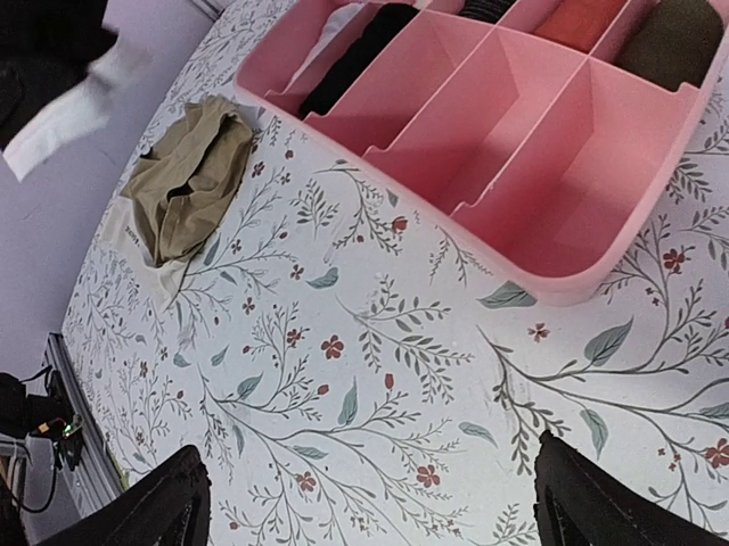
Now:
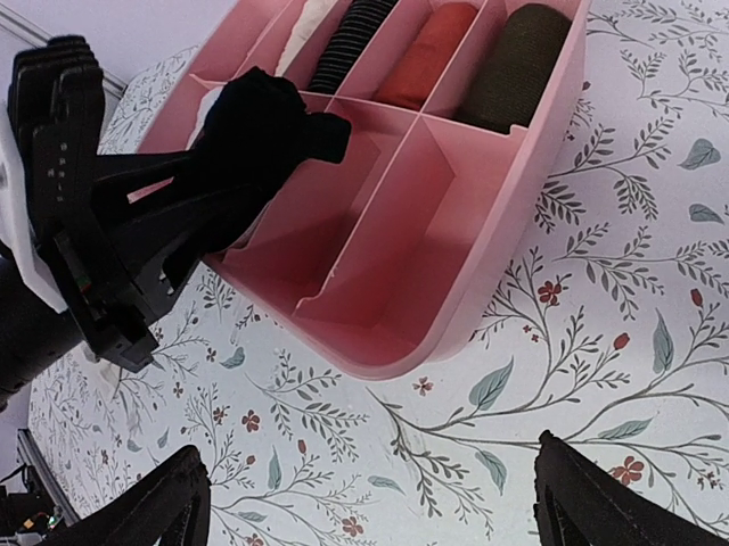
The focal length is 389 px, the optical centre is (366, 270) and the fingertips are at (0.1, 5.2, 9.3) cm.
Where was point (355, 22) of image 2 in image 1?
out of view
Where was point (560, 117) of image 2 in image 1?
[709, 94]
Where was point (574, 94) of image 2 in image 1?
[713, 83]
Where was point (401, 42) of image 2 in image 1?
out of view
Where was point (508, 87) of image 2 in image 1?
[670, 54]
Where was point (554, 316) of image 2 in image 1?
[675, 284]
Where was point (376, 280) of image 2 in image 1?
[517, 210]
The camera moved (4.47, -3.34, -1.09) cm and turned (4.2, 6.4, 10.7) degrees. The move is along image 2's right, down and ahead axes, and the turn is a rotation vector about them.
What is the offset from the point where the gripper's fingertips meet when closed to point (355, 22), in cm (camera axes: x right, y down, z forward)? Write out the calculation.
Same point in image 1: out of view, so can't triangulate
Estimated depth: about 22.6 cm
Right of the camera: about -0.7 cm
Down from the camera: about -16.8 cm
From the fingertips = (right, down, depth) - fingertips = (-0.7, -16.8, 22.6) - (0.1, 5.2, 9.3) = (-0.8, -22.0, 13.3) cm
Between the fingers? no
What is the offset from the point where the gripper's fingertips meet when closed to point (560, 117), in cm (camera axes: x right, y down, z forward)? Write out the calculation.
Same point in image 1: (709, 94)
Lens distortion: too large to triangulate
Estimated depth: about 16.5 cm
Right of the camera: about 9.6 cm
Down from the camera: about -7.5 cm
From the fingertips = (right, down, depth) - fingertips = (9.6, -7.5, 16.5) - (0.1, 5.2, 9.3) = (9.5, -12.7, 7.2) cm
Between the fingers? no
